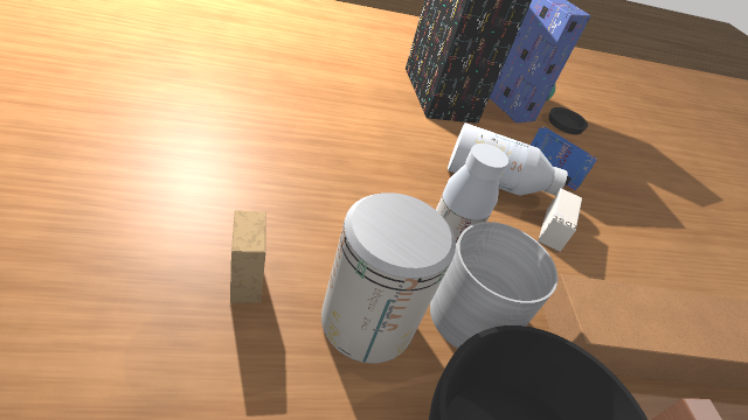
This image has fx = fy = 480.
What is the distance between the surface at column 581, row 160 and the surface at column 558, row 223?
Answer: 12.7 cm
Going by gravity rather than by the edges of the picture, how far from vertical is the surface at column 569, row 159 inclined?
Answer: 0°
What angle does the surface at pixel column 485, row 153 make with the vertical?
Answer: 90°
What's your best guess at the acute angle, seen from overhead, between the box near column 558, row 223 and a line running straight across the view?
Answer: 64°
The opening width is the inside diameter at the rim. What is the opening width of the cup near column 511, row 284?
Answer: 7.5 cm
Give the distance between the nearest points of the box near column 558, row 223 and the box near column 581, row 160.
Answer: 6.2 cm
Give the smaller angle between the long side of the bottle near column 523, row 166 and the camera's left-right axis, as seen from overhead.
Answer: 16°
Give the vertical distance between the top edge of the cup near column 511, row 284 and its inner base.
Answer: 7.2 cm
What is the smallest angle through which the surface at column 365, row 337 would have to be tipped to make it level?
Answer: 90°
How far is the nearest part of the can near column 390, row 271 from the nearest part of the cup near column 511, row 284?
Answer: 1.7 cm
